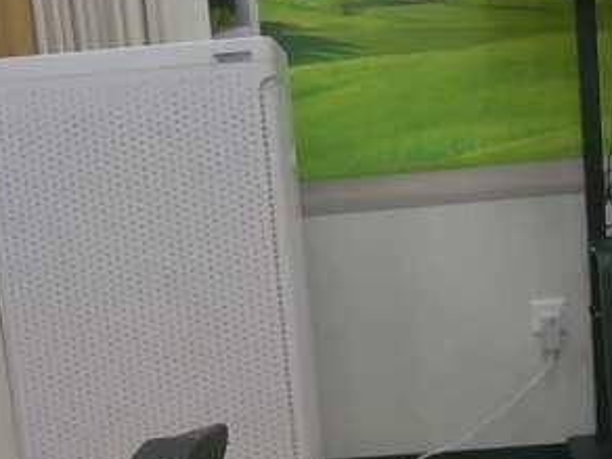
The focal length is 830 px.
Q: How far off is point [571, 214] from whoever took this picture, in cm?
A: 199 cm
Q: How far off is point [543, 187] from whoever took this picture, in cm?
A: 199 cm
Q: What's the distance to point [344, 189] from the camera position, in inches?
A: 80 in
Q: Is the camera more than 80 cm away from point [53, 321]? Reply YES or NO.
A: YES
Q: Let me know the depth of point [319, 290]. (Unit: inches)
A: 82 in
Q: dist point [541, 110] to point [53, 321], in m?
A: 1.20 m
